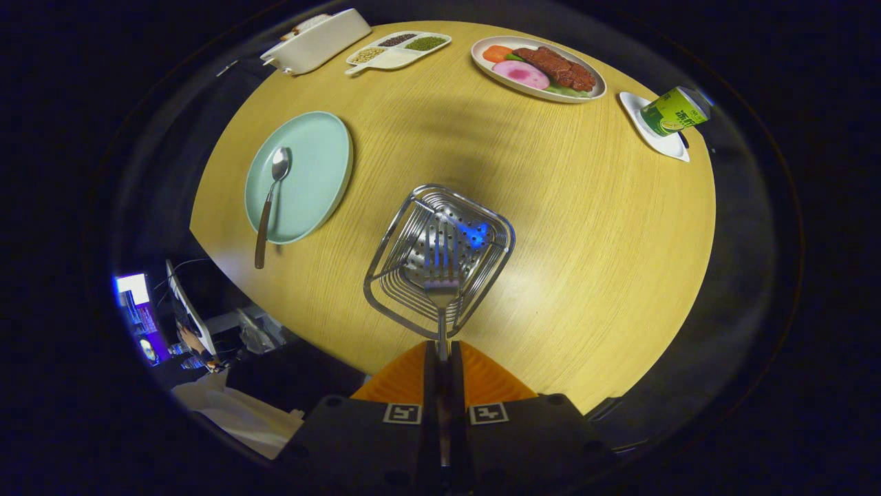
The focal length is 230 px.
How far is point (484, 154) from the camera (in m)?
0.219
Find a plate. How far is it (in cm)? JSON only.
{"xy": [316, 138], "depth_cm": 22.7}
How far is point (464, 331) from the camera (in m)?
0.245
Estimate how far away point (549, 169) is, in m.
0.212
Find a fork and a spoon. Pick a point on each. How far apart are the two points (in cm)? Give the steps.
Fork: pixel (442, 288), depth ~ 15.4 cm
Spoon: pixel (283, 152), depth ~ 23.2 cm
Offset in the image plane ~ 31.2 cm
Depth offset = 23.2 - 15.4 = 7.8 cm
Distance = sqrt(offset in the image plane**2 + depth offset**2) = sqrt(31.2**2 + 7.8**2) = 32.2 cm
